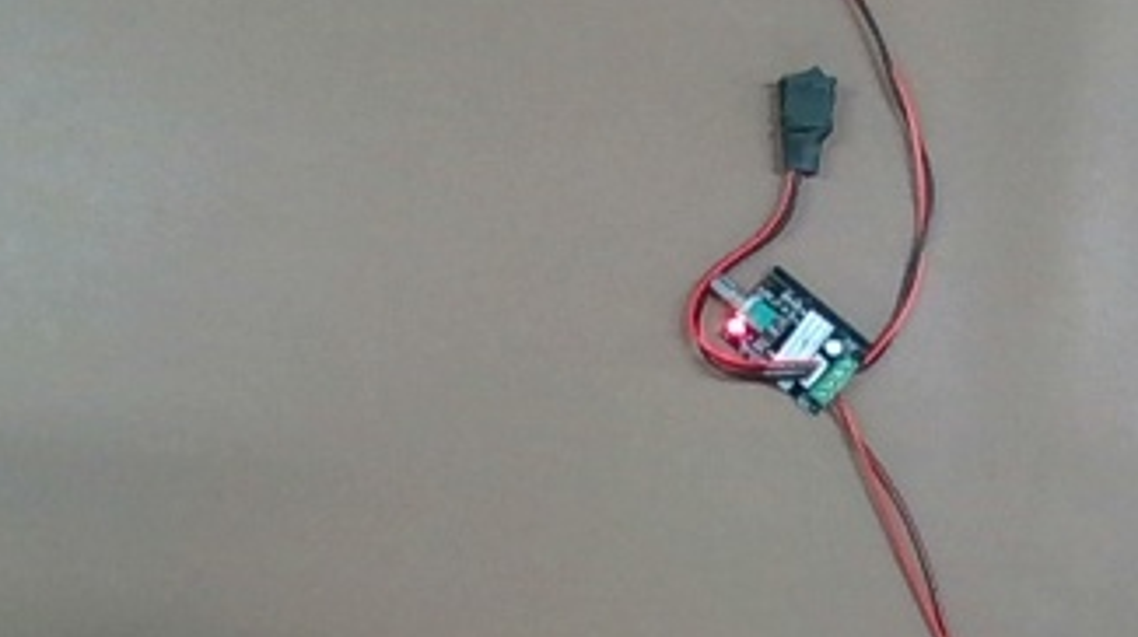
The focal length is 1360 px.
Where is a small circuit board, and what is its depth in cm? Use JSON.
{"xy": [789, 327], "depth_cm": 51.9}
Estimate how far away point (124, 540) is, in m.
0.53
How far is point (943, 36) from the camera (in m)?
0.52
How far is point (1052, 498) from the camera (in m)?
0.54
